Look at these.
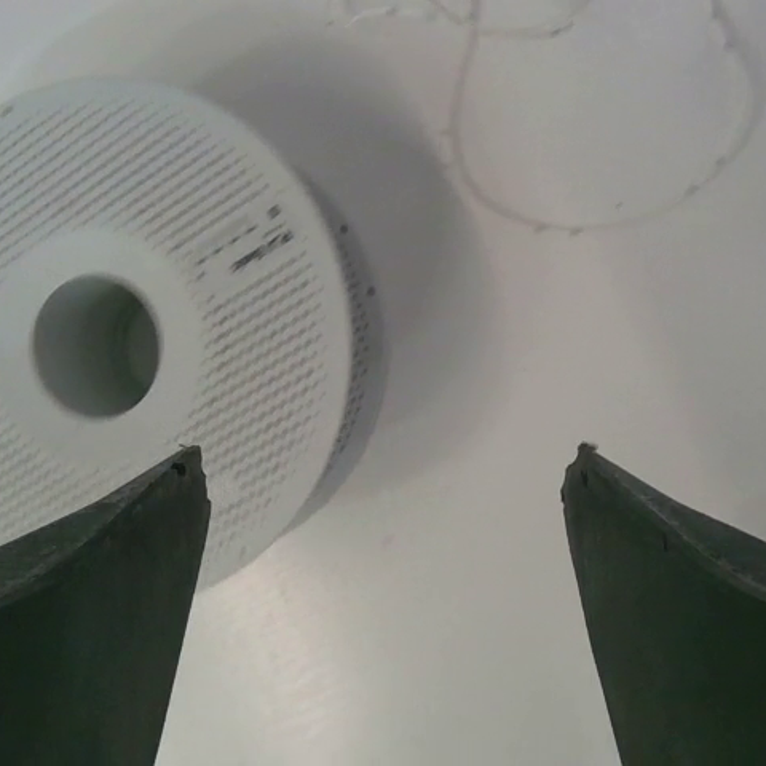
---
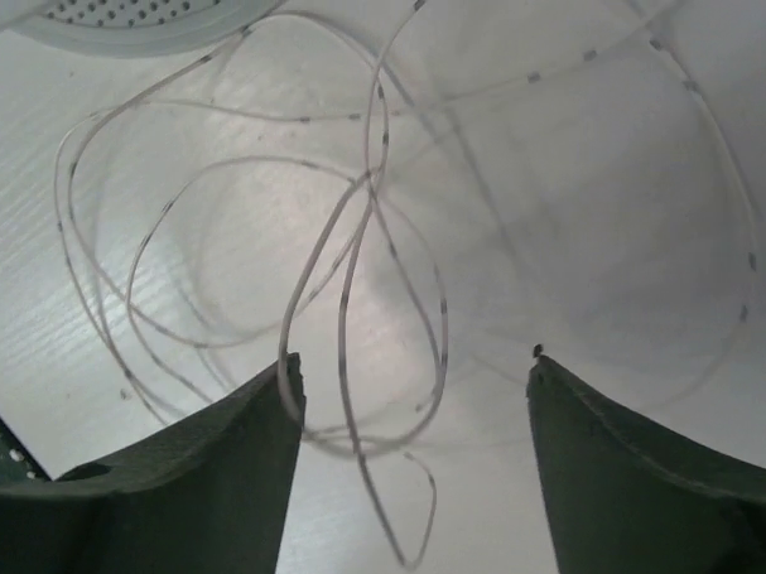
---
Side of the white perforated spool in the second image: left.
